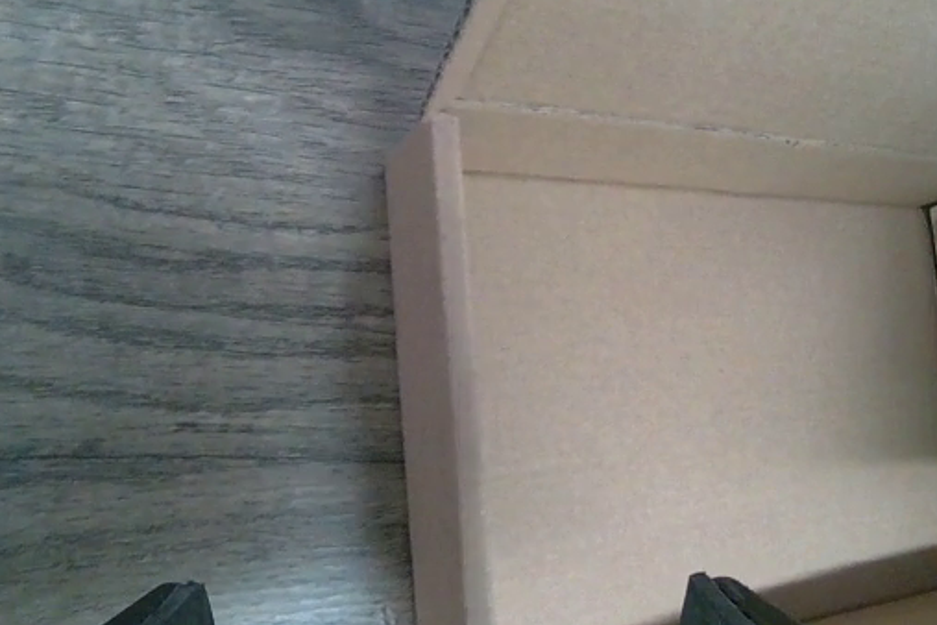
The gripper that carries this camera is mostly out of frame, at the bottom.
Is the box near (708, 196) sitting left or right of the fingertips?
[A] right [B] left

[A]

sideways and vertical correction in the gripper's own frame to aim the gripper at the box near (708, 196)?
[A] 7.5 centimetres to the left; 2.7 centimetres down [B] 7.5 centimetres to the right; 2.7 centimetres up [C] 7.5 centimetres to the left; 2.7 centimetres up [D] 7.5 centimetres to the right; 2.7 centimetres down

[B]

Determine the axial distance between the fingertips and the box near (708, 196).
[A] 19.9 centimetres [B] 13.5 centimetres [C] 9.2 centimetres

[B]

